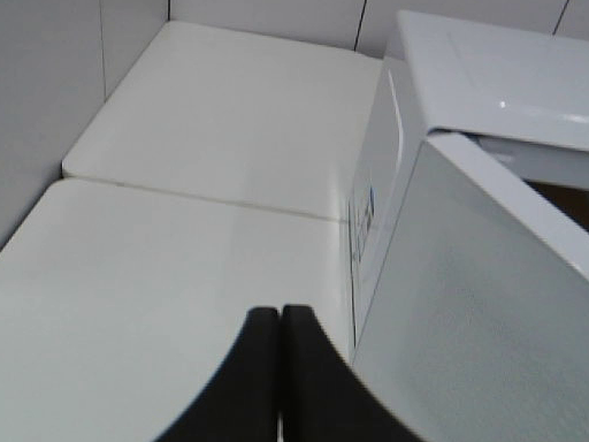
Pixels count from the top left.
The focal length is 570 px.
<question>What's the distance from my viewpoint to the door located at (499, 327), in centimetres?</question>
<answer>34.2</answer>
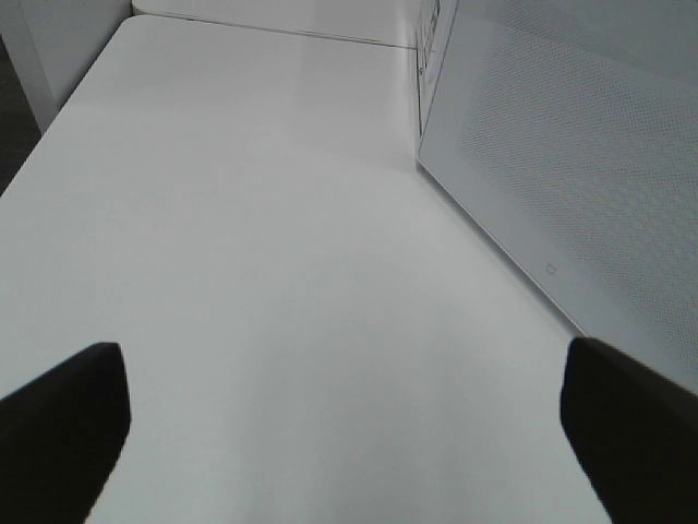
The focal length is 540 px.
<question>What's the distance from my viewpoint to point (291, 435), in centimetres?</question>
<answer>33.1</answer>
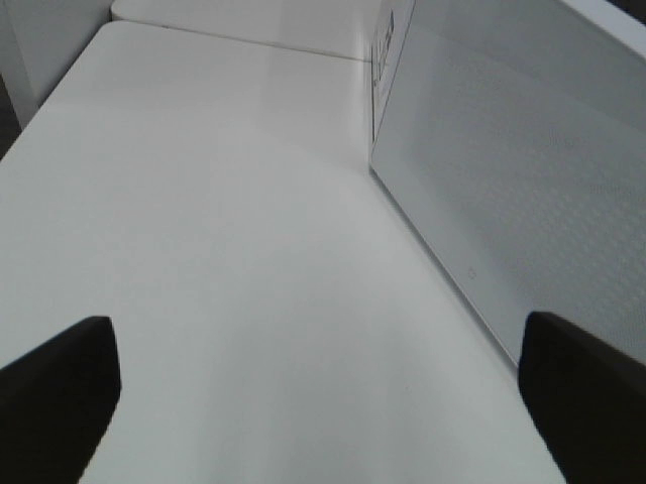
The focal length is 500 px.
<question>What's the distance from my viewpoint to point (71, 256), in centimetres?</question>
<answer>39.9</answer>
